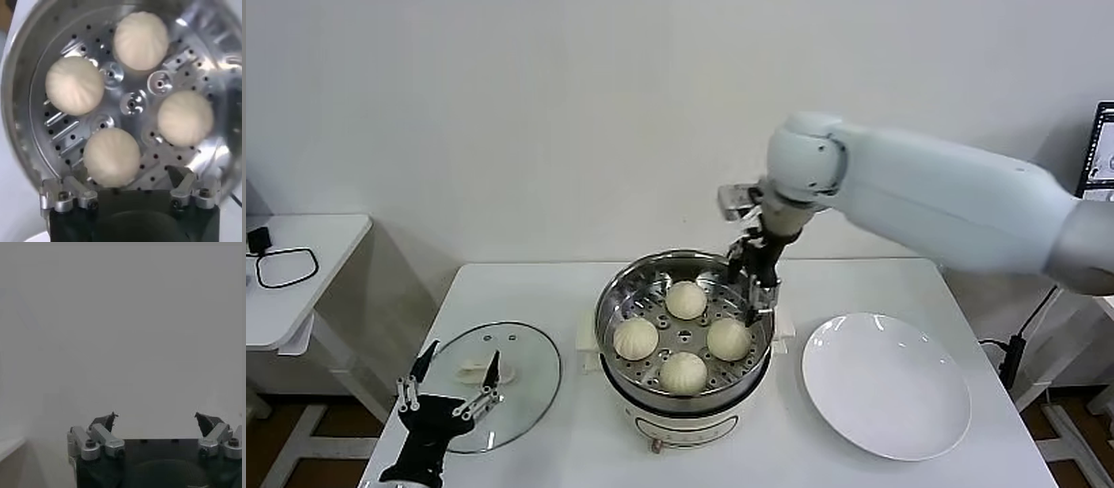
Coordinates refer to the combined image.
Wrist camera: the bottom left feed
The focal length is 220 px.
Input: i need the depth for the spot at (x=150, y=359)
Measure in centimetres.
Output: 62.3 cm
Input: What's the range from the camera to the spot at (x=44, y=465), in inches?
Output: 27.7 in
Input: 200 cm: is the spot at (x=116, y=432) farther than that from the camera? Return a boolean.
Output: false
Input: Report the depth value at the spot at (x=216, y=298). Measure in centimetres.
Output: 57.9 cm
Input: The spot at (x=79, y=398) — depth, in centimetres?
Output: 66.1 cm
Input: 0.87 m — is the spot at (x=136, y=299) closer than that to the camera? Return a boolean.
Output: true
